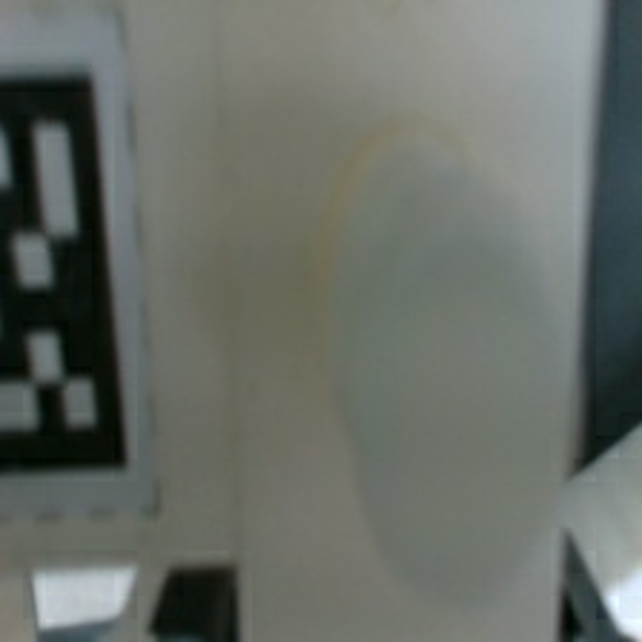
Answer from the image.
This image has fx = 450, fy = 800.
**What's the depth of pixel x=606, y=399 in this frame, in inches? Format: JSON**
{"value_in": 6.2}

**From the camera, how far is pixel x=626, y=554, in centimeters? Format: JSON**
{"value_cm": 14.1}

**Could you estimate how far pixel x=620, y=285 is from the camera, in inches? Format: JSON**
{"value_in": 5.9}

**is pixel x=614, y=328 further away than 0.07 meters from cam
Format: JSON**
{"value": true}

